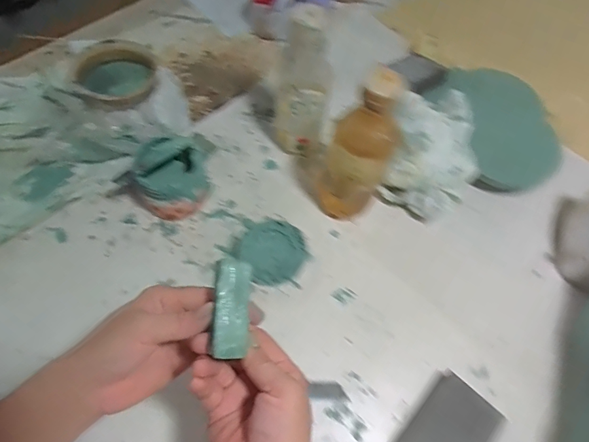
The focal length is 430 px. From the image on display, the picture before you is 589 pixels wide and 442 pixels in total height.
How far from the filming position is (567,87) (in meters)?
0.716

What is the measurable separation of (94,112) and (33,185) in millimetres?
134

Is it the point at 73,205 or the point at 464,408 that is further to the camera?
the point at 73,205

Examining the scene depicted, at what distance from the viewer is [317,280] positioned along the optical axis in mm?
522

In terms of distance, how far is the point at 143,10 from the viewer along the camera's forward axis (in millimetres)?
791

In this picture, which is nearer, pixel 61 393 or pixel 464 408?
pixel 61 393

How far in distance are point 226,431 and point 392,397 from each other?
22.3 centimetres

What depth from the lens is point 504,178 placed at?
68.4 cm

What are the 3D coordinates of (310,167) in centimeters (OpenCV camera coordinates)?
(2.2, -7.5, 60.6)

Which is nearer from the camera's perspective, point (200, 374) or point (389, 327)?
point (200, 374)

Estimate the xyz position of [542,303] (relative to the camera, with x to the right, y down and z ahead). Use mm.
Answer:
(298, 99, 521)

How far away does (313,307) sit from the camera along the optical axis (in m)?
0.503

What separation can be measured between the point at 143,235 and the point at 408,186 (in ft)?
1.112

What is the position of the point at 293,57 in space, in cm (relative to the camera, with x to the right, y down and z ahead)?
(-0.1, -19.1, 50.7)

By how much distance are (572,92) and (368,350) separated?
1.848ft

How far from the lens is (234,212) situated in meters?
0.567

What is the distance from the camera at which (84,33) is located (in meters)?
0.729

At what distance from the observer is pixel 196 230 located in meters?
0.542

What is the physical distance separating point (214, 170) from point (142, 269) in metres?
0.154

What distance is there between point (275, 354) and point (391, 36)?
590 millimetres

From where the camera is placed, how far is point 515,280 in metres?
0.535

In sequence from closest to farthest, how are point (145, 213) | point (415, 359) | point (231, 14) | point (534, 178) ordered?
point (415, 359), point (145, 213), point (534, 178), point (231, 14)

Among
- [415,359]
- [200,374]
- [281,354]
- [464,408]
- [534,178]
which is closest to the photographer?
[200,374]
